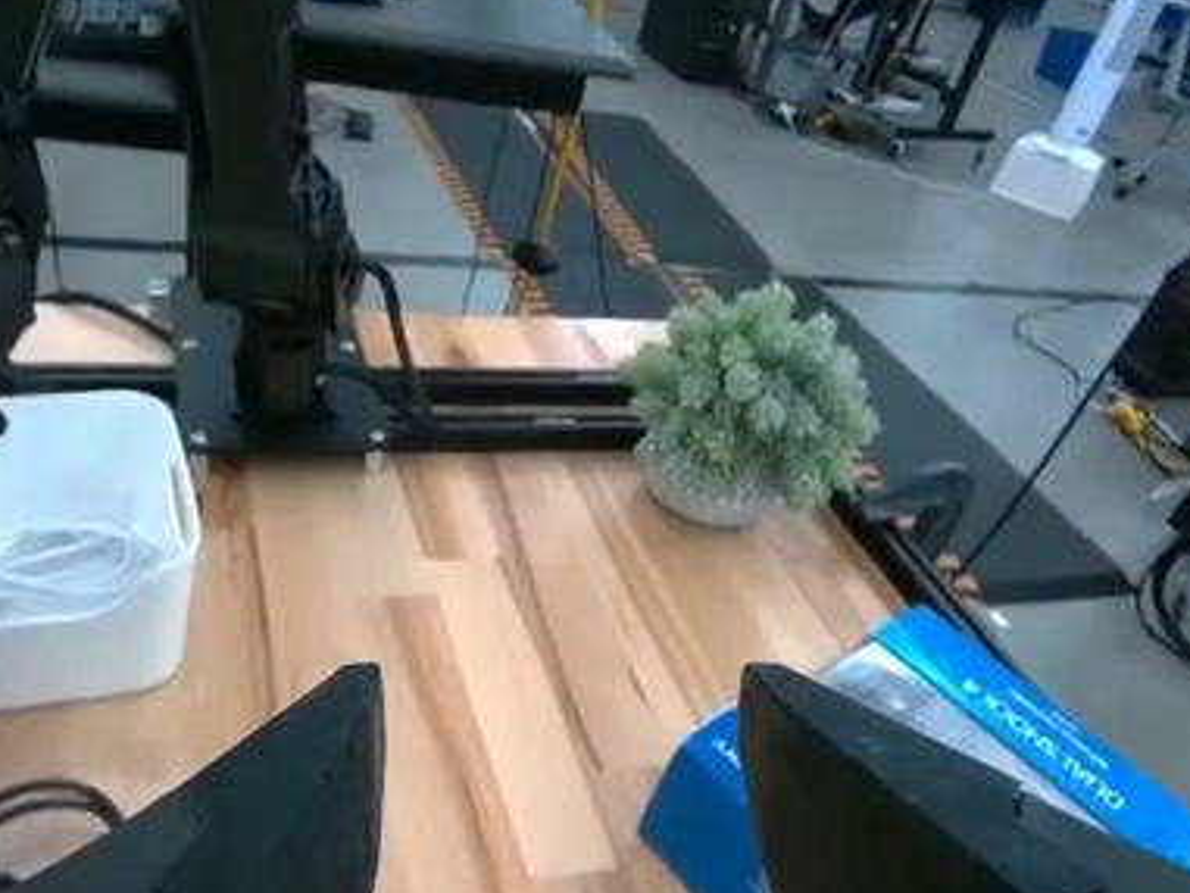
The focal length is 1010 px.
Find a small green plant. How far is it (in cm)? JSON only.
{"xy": [754, 410], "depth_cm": 56.1}
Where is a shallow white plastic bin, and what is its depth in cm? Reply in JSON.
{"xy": [82, 532], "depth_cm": 50.9}
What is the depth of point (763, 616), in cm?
59.3
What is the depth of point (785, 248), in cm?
336.7
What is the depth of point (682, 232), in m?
3.328
